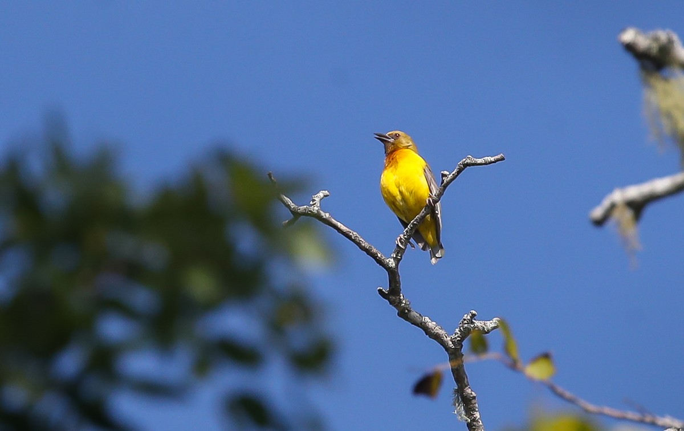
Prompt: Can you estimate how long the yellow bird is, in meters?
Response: 0.15 m

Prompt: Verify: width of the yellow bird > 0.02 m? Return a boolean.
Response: True

